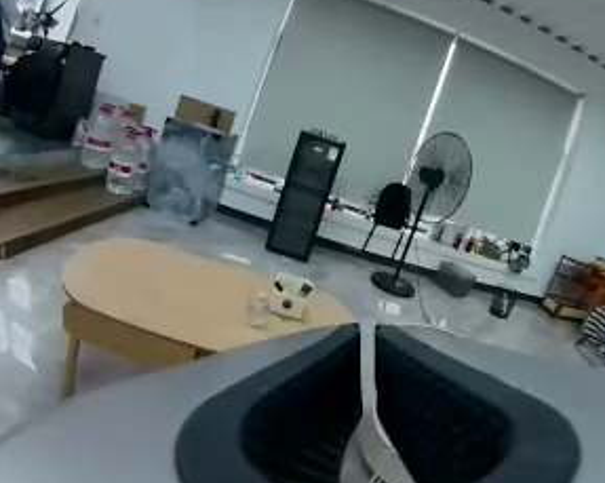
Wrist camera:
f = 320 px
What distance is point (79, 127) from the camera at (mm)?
Close to 2562 millimetres.

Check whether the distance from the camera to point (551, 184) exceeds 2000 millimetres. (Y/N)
Y

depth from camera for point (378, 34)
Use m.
I'd say 2.800 metres.

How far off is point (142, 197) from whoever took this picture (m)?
2.783 metres.

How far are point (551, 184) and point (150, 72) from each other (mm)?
I'd say 4737 millimetres.

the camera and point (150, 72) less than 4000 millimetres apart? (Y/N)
Y

